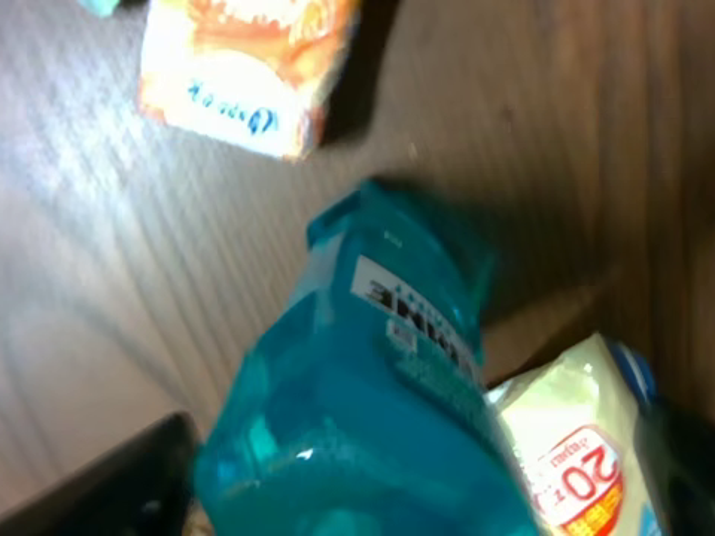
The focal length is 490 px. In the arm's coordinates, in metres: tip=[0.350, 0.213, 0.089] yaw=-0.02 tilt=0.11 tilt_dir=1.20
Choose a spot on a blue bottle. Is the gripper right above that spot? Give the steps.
Blue bottle: pixel (356, 447)
Spot straight below the gripper: (402, 443)
Offset right in the image ≈ -0.007 m
Offset up in the image ≈ 0.016 m
Image right, in the arm's axes = (cos(yaw), sin(yaw)) = (cos(-0.02), sin(-0.02)) = (1.000, -0.020)
Image up, in the arm's axes = (-sin(yaw), cos(yaw)) = (0.020, 1.000)
Move = offset right × image right + offset up × image up = -0.007 × (1.000, -0.020) + 0.016 × (0.020, 1.000) = (-0.007, 0.016) m
New position = tip + move = (0.350, 0.213) + (-0.007, 0.016) = (0.343, 0.229) m
Length of the move = √((-0.007)² + 0.016²) = 0.017 m
Lined up (within 0.02 m)? 0.017 < 0.02, so yes
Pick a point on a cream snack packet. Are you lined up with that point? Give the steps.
Cream snack packet: pixel (240, 61)
Spot straight below the gripper: (402, 443)
Offset right in the image ≈ -0.044 m
Offset up in the image ≈ 0.075 m
Image right, in the arm's axes = (cos(yaw), sin(yaw)) = (cos(-0.02), sin(-0.02)) = (1.000, -0.020)
Image up, in the arm's axes = (-sin(yaw), cos(yaw)) = (0.020, 1.000)
Move = offset right × image right + offset up × image up = -0.044 × (1.000, -0.020) + 0.075 × (0.020, 1.000) = (-0.042, 0.076) m
New position = tip + move = (0.350, 0.213) + (-0.042, 0.076) = (0.308, 0.289) m
Length of the move = √((-0.042)² + 0.076²) = 0.087 m
Lined up (within 0.02 m)? 0.087 ≥ 0.02, so no
